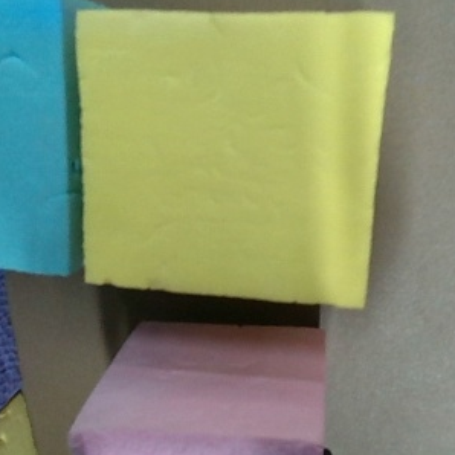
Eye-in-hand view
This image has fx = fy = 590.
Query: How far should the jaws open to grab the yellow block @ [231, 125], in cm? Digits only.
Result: 6.2
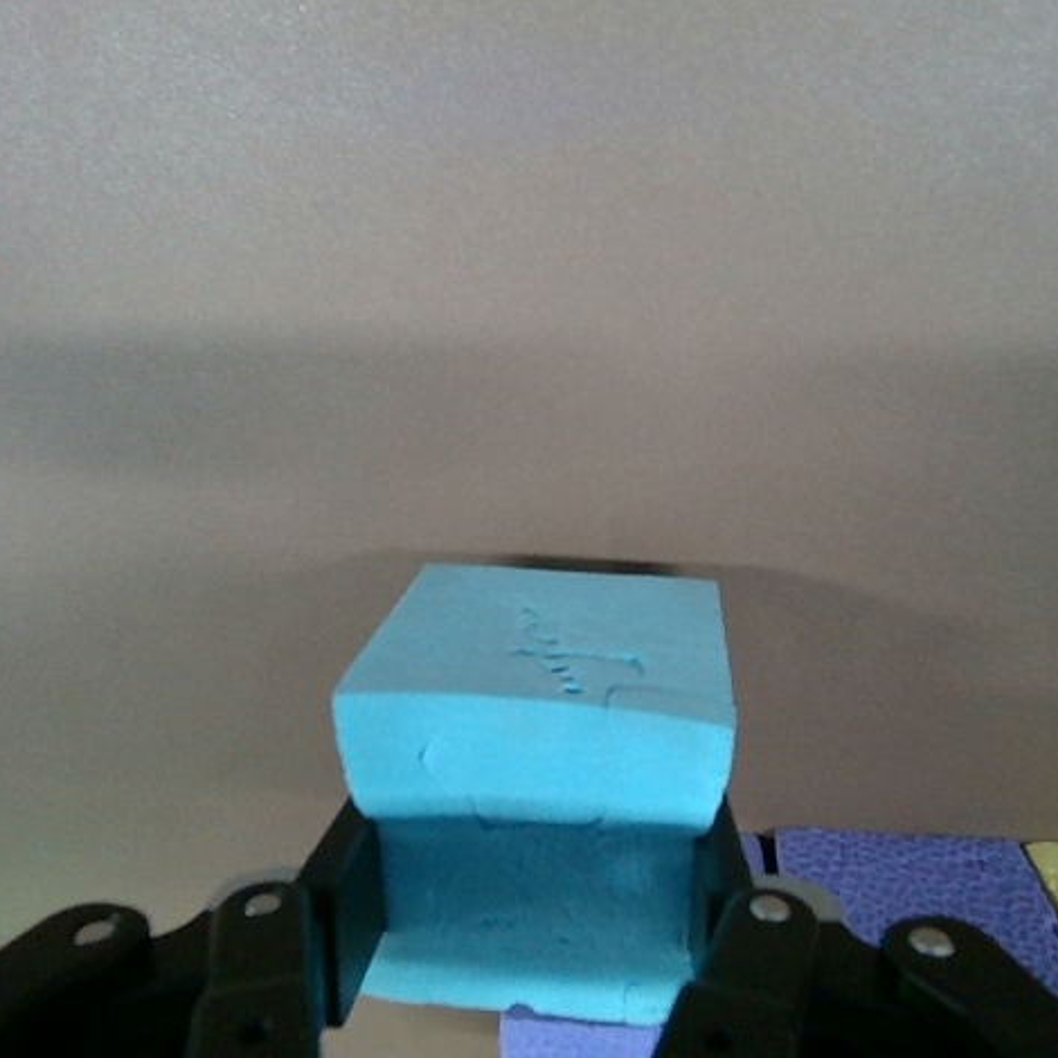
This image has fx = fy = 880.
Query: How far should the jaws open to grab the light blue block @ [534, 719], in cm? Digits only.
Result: 5.7
